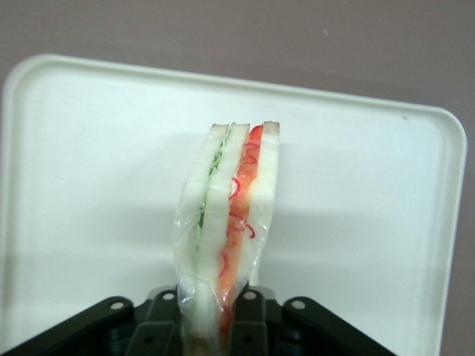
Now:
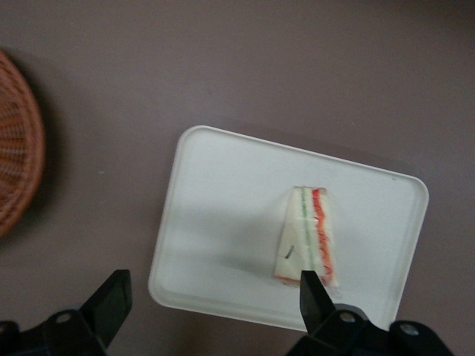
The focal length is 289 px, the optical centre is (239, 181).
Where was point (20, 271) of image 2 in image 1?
out of view
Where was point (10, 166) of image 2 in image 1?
out of view
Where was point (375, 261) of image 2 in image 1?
[393, 259]
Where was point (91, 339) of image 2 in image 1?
on the gripper
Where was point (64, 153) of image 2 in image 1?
out of view
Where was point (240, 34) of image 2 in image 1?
out of view
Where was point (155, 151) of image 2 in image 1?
out of view
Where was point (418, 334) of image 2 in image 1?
on the gripper
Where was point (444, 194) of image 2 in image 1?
out of view
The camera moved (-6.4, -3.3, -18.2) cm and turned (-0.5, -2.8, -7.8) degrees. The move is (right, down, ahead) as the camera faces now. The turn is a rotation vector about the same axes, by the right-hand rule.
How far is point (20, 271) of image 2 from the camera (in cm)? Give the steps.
Match in image 1: out of view, so can't triangulate
Depth by eye ≈ 40.6 cm
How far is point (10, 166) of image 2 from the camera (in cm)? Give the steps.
Match in image 1: out of view, so can't triangulate
Depth by eye ≈ 37.7 cm
